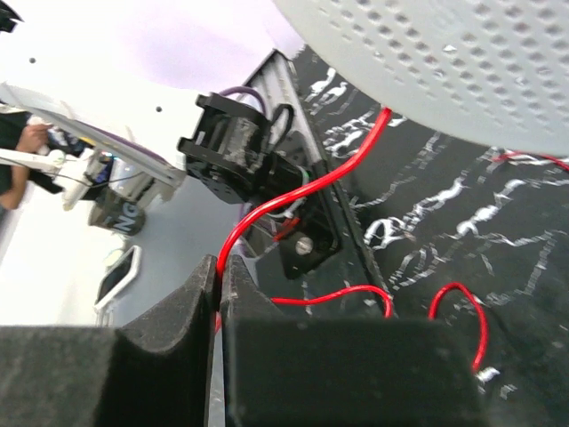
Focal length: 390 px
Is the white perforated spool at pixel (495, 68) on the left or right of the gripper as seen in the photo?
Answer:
Right.
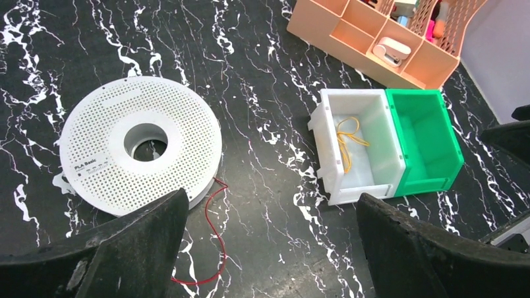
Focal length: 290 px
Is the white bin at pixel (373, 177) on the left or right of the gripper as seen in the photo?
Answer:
Right.
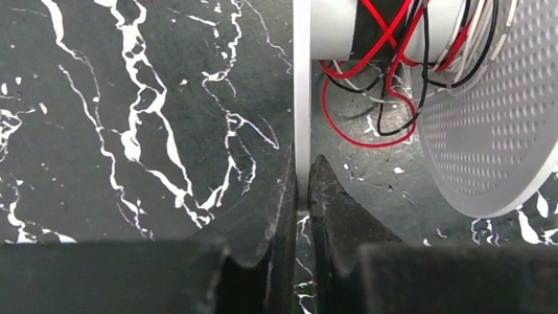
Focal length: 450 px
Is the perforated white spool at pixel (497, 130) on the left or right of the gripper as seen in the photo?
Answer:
Right.
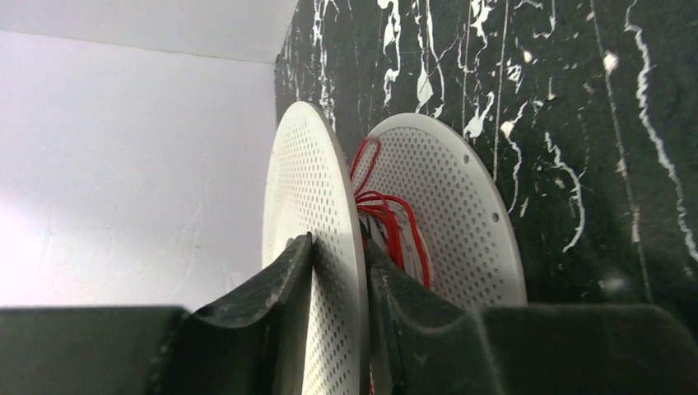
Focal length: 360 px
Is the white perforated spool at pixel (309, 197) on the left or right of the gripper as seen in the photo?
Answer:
Left.
